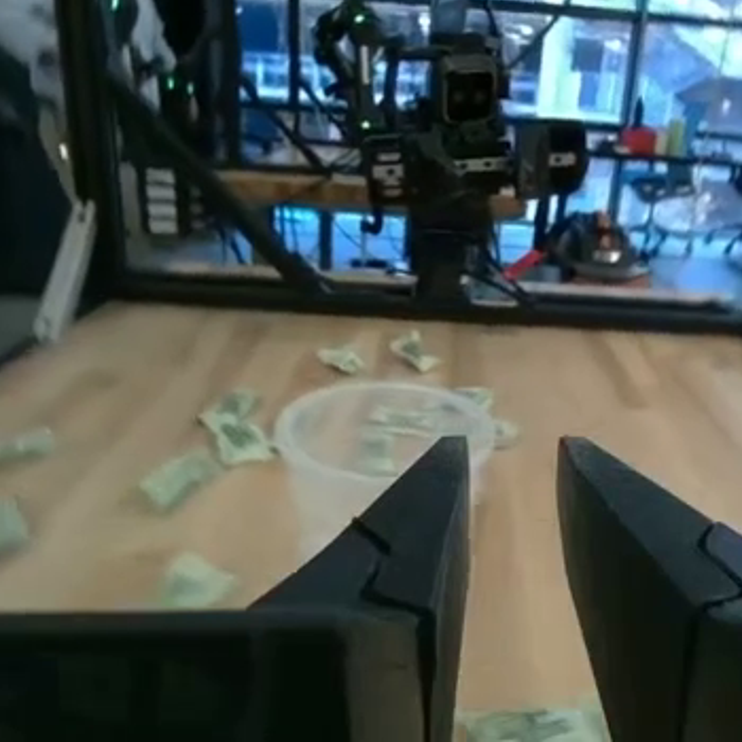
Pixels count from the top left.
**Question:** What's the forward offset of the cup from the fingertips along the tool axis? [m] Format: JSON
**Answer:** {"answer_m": 0.239}

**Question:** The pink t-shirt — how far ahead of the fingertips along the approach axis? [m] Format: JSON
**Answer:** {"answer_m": null}

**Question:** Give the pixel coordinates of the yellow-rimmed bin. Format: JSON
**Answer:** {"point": null}

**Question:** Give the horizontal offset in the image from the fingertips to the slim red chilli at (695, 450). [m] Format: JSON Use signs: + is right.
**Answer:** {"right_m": null}

